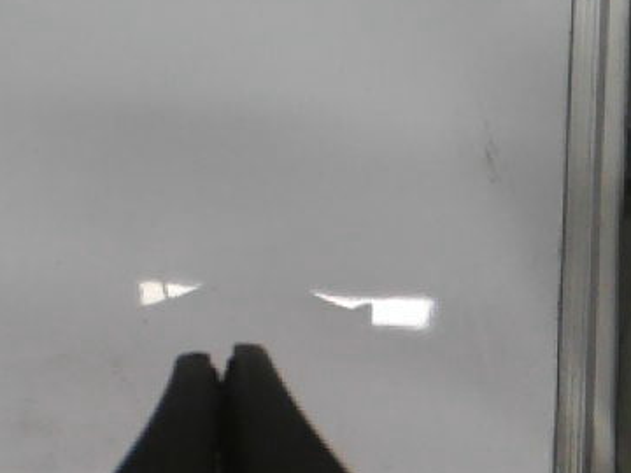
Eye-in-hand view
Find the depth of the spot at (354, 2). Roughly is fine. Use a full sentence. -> The spot at (354, 2) appears at a camera distance of 307mm.
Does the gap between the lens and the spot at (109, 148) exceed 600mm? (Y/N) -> N
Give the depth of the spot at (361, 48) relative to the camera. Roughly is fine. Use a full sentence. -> The distance between the camera and the spot at (361, 48) comes out to 308mm.
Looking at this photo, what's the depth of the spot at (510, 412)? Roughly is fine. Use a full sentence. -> The range from the camera to the spot at (510, 412) is 313mm.
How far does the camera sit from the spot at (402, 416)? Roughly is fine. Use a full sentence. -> The distance between the camera and the spot at (402, 416) comes out to 310mm.
